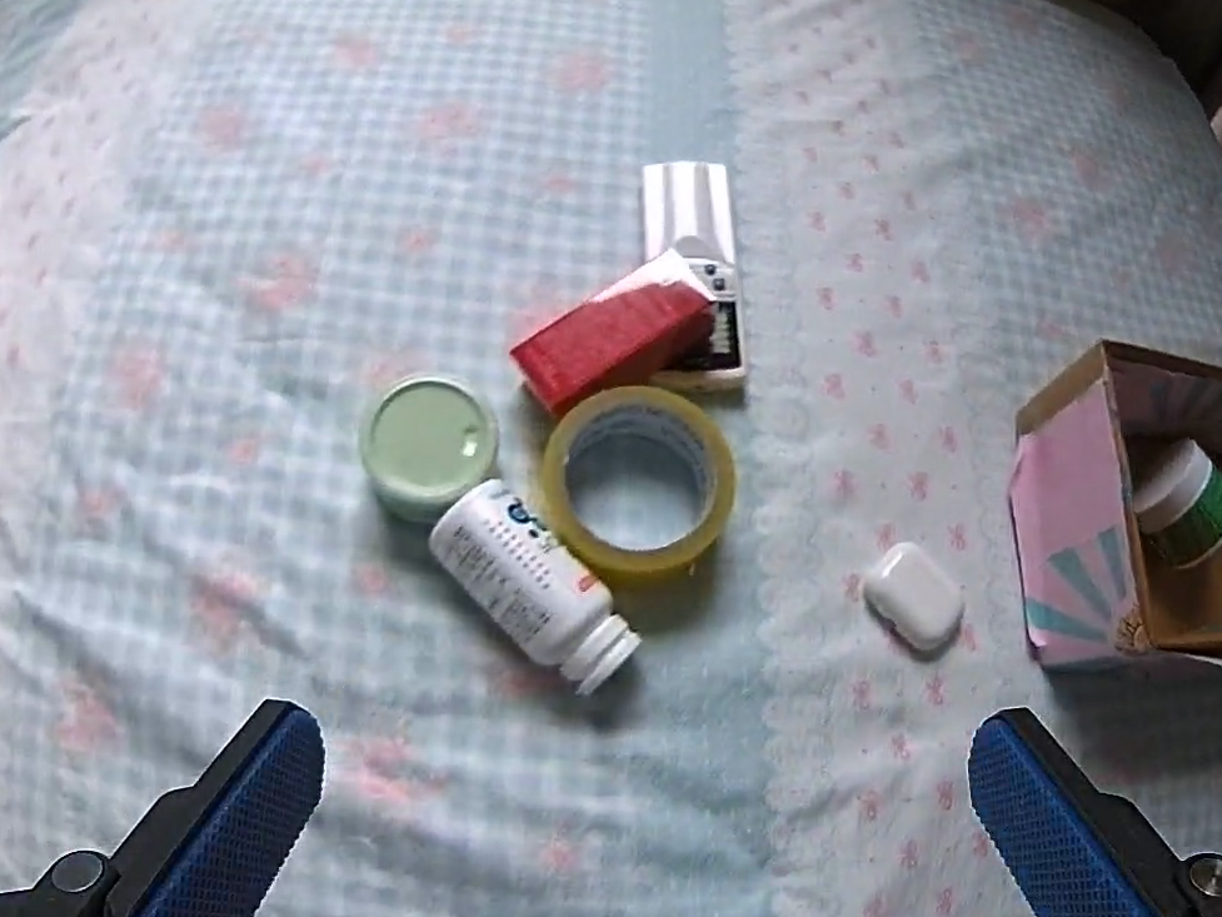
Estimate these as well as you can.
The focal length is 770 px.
the white bottle width across: 49mm
width of the pale green lid in scene: 68mm
the white bottle at pixel (524,582)–the bed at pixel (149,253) distance: 339mm
direct distance the yellow tape roll at pixel (638,483)–the pale green lid at pixel (425,447): 117mm
measured depth of the white bottle: 347mm
range the red box at pixel (607,344) to the small white case at pixel (911,599): 214mm
